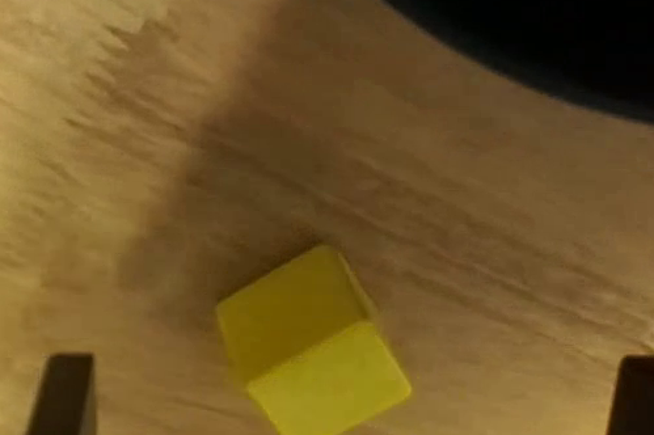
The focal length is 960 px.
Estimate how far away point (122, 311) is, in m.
0.201
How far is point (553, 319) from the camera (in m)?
0.203
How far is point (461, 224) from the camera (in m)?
0.194
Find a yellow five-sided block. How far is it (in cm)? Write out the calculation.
Location: (317, 368)
Endpoints: (268, 274), (349, 428)
Size in pixels = sqrt((349 - 268)^2 + (428 - 274)^2) = 174 px
Real size: about 3.5 cm
Distance from the camera = focal length * real size / size in pixels = 960 * 3.5 / 174 = 19.3 cm
